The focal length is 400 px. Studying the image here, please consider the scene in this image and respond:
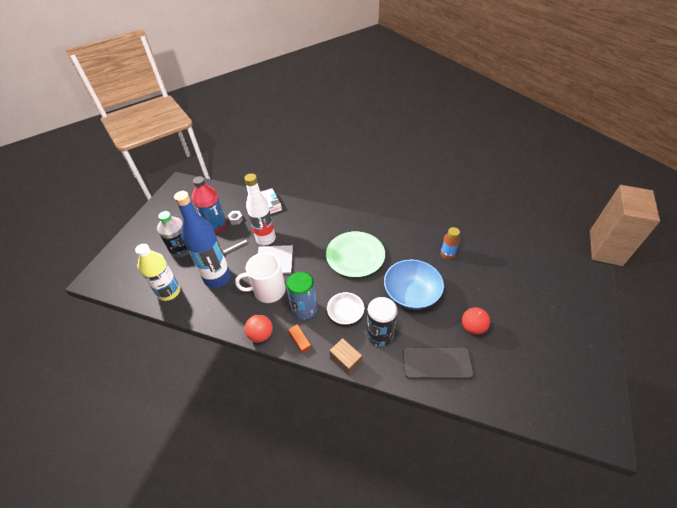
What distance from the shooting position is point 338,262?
3.684 ft

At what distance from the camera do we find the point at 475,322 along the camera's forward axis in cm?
93.6

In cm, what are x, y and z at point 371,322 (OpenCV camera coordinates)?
(7.5, 15.2, 89.0)

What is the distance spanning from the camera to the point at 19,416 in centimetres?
172.8

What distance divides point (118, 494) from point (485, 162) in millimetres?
2696

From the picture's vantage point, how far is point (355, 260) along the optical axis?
1.130 m

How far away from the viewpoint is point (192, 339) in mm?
1941

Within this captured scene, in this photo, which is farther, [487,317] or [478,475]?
[478,475]

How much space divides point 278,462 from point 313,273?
36.20 inches

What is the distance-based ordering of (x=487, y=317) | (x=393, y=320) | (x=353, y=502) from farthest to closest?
(x=353, y=502)
(x=487, y=317)
(x=393, y=320)

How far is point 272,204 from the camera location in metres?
1.253

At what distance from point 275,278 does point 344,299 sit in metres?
0.190

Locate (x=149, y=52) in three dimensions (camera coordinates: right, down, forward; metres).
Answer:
(-1.102, -1.175, 2.326)

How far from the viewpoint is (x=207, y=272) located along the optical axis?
40.69 inches

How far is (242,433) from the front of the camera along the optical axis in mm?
1656

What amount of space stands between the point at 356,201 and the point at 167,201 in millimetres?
1397

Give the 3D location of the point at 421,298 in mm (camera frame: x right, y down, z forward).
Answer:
(215, 116, 1041)

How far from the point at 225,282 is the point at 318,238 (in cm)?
29.7

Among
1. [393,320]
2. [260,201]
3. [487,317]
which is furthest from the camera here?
[260,201]

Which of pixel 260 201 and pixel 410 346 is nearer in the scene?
pixel 410 346

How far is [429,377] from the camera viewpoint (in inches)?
35.48

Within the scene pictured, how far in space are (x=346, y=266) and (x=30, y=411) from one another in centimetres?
163.9
